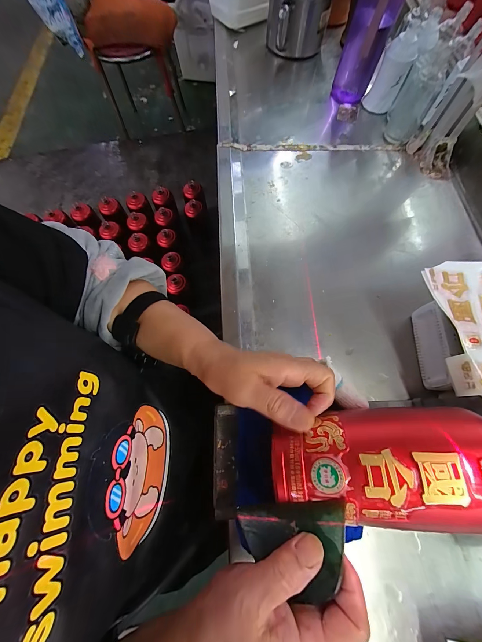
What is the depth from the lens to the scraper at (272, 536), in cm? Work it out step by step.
Edge pixels: (236, 520), (344, 520)
Real span parallel to the image plane ≈ 7.6 cm
Apparent span = 344 − 236 = 108 px
Focal length ≈ 250 px
Depth = focal length × real span / apparent span = 250 × 7.6 / 108 = 17.6 cm
